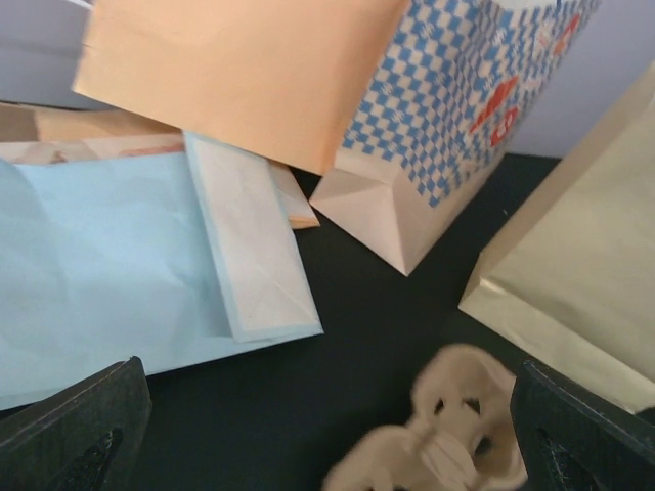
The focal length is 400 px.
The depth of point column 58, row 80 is 50.1cm.
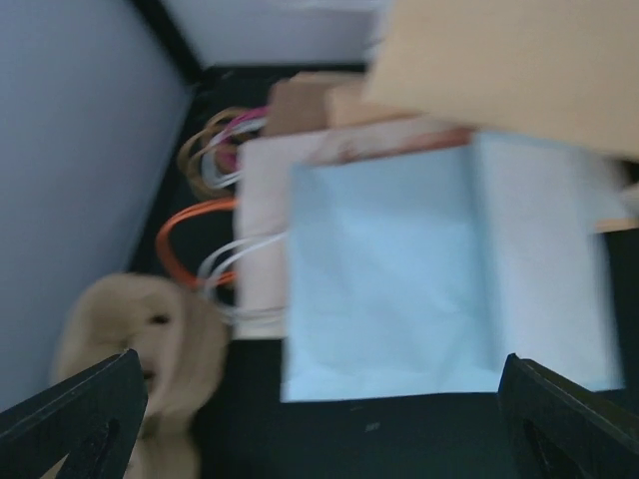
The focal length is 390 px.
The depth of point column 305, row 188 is 35.0cm.
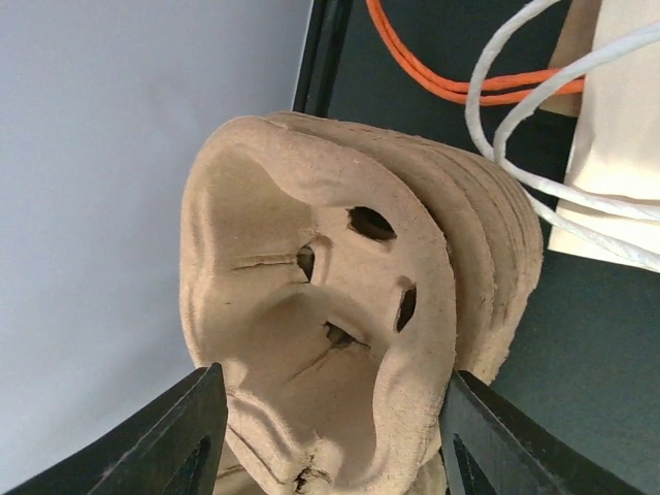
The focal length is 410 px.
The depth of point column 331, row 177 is 9.4cm.
